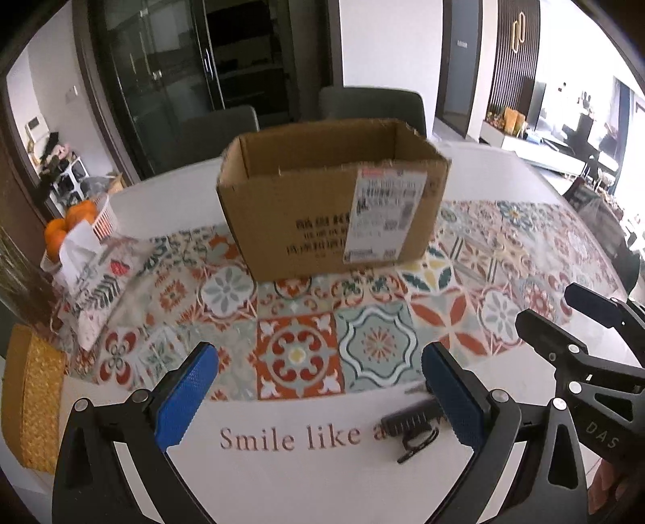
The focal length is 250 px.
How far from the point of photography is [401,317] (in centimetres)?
28.5

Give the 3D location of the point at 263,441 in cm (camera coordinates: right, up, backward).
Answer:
(-5.9, -17.2, -20.9)

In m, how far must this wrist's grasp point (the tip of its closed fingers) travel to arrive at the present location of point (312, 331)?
0.16

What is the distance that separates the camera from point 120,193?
570 mm

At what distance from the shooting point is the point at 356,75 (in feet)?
3.41

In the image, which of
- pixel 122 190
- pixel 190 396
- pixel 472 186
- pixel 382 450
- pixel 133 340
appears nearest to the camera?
pixel 190 396

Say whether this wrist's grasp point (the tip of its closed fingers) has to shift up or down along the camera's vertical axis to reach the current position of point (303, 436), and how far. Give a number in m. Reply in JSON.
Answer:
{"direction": "down", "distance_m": 0.129}

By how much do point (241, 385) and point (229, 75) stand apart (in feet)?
11.02

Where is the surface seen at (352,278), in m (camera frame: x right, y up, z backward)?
(0.043, -0.005, -0.324)

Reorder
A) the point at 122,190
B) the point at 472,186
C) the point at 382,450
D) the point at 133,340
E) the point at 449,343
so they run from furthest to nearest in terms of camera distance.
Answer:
the point at 122,190
the point at 472,186
the point at 133,340
the point at 449,343
the point at 382,450

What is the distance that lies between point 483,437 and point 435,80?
5.618 ft

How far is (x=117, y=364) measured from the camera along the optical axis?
25.6 cm

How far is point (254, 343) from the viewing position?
10.94 inches

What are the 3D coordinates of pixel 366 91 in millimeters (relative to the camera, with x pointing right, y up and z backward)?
(154, 601, -643)

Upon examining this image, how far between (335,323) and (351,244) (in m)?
0.09

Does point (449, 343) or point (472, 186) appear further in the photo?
point (472, 186)

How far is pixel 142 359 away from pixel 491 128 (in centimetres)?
297.5

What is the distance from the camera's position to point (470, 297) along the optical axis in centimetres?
29.2

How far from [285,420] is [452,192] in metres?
0.49

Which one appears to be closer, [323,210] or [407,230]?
[323,210]

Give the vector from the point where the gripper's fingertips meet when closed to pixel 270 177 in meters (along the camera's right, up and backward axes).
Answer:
(-0.043, 0.120, -0.074)

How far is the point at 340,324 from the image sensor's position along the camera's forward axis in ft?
0.94

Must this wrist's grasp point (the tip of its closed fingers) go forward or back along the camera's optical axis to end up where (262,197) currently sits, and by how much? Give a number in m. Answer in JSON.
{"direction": "forward", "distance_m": 0.089}

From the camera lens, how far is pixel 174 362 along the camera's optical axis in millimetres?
263

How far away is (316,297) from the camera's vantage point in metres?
0.31

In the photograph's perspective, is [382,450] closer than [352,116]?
Yes
